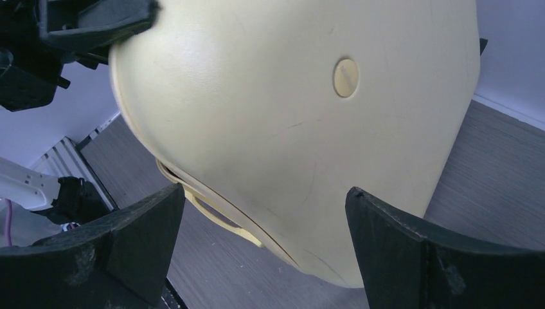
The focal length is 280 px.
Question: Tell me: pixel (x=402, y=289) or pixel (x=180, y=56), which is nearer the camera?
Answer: pixel (x=402, y=289)

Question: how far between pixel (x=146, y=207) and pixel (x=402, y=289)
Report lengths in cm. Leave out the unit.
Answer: 9.4

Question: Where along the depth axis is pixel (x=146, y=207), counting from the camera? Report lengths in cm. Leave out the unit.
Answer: 10.6

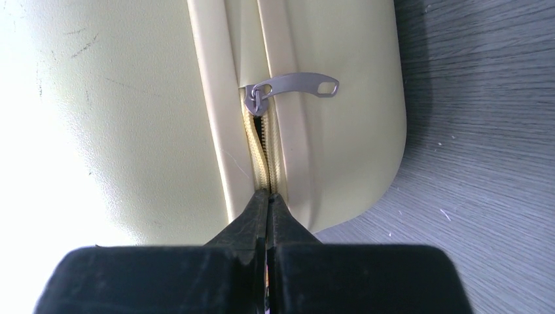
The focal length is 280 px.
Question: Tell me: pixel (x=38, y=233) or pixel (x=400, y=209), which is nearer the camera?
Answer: pixel (x=38, y=233)

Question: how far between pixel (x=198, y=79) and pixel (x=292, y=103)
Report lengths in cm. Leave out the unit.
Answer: 4.2

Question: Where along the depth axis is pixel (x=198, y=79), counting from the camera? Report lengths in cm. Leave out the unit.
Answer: 12.2

